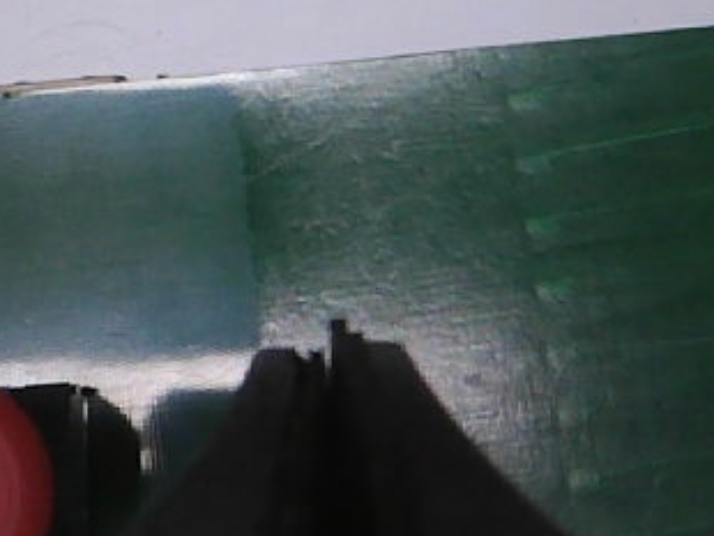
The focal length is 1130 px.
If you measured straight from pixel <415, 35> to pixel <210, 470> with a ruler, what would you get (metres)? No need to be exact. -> Around 0.26 metres, point to point.
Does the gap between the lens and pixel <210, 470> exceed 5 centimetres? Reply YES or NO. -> YES.
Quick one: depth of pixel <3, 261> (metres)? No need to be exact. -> 0.25 metres.
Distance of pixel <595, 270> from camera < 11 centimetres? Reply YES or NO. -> NO.
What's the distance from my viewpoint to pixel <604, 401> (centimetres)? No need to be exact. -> About 26 centimetres from the camera.
